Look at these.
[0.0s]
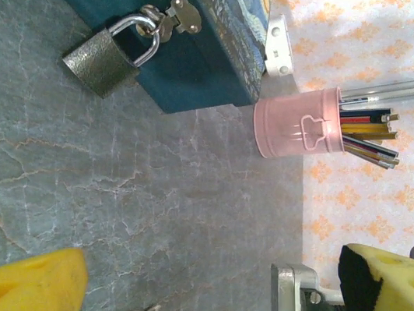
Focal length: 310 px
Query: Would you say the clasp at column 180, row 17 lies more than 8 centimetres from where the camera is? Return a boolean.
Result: True
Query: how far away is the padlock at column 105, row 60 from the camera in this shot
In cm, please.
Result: 16.3
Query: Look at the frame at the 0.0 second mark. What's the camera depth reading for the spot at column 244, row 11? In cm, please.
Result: 20.7
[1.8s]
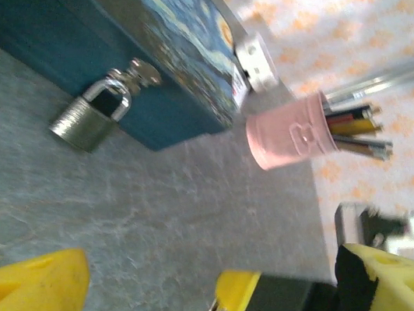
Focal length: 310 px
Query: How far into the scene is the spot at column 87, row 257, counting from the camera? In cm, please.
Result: 19.3
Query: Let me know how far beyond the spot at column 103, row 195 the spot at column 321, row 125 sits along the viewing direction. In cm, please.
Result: 18.5
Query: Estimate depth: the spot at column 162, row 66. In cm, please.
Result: 18.4
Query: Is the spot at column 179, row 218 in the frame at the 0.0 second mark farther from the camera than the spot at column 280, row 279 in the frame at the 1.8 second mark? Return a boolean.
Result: True
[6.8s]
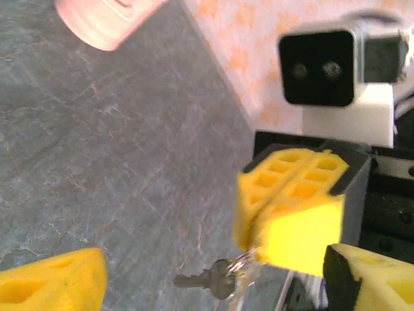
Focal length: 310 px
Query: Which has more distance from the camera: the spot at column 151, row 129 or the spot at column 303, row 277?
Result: spot at column 303, row 277
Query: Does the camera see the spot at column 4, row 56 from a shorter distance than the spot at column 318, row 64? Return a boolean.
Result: False
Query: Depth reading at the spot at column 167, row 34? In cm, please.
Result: 53.9
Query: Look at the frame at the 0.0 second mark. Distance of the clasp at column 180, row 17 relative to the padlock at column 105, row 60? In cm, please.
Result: 4.6
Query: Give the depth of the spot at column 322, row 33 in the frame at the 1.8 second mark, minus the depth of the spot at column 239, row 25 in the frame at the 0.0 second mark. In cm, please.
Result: 45.8
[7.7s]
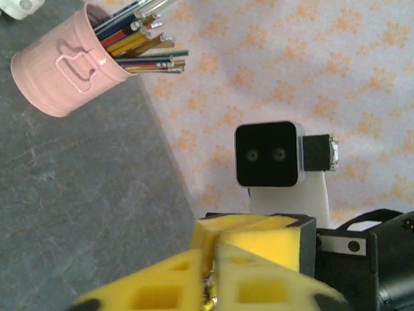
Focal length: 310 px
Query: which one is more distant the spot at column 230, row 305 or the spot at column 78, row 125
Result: spot at column 78, row 125
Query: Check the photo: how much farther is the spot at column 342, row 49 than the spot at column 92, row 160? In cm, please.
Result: 21.2
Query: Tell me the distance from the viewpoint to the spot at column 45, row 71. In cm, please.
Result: 33.6
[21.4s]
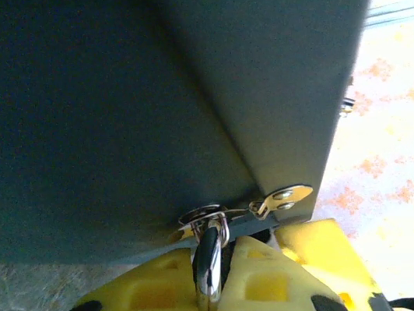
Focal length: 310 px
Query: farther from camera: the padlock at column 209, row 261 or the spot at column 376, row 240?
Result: spot at column 376, row 240
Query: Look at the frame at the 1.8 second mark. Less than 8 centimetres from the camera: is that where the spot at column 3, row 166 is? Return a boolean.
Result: False
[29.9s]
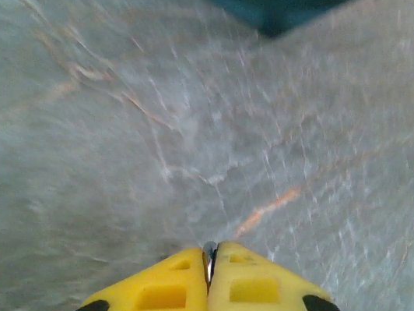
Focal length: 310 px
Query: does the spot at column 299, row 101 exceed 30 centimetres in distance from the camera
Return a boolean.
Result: False
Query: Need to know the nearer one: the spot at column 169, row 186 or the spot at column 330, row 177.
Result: spot at column 169, row 186
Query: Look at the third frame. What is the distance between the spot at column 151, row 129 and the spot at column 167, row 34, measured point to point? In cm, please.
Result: 23.6
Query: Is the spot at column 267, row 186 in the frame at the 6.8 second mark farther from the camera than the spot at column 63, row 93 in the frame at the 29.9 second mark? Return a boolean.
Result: True
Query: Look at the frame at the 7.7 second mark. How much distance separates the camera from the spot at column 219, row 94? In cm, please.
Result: 70.5
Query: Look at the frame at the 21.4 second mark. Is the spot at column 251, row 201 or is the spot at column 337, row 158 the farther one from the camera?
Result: spot at column 337, row 158
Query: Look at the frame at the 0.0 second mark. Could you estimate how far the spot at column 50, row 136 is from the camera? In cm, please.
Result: 15.5
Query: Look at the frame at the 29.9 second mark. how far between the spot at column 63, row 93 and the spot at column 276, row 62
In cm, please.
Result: 12.2
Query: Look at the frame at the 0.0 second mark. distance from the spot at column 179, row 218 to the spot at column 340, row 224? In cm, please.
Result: 57.7
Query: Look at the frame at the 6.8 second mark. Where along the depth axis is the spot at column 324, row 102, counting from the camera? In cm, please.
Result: 16.5
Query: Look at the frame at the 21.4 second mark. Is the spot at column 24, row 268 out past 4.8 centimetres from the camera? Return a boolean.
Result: True
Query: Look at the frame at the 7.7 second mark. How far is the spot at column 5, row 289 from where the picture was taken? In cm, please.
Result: 24.3
